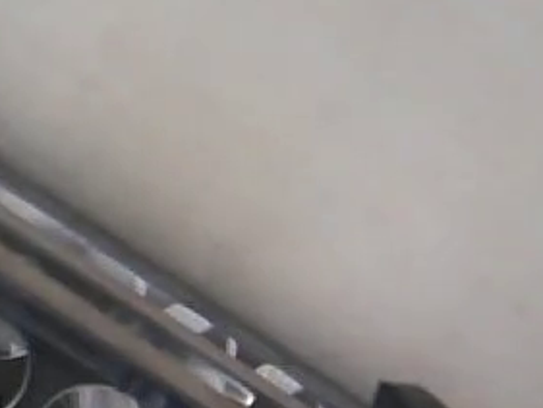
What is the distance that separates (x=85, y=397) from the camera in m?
0.157

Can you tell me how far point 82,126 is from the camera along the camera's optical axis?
9.45 inches

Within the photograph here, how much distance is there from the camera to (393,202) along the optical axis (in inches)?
9.79

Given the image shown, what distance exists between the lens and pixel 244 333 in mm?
245

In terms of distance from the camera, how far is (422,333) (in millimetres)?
252

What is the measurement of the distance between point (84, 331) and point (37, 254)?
0.020 meters

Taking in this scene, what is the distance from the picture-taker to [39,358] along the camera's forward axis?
15.6 centimetres

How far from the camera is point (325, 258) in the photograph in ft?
0.816

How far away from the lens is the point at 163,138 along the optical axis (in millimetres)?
242

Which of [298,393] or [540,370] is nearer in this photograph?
[298,393]

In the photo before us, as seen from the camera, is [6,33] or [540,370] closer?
[6,33]

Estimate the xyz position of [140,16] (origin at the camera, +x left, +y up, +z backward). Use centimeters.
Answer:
(3.3, 4.7, -23.8)

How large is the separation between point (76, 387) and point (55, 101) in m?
0.102

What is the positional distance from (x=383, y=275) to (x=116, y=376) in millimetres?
109

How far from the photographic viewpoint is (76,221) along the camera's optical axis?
238mm

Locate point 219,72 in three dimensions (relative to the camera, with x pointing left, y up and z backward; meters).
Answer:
(0.013, 0.033, -0.242)

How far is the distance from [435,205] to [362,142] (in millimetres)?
25

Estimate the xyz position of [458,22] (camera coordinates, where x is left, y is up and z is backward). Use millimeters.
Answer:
(-47, 46, -245)

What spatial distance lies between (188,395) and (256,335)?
0.090 metres

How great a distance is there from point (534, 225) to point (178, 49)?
102 millimetres
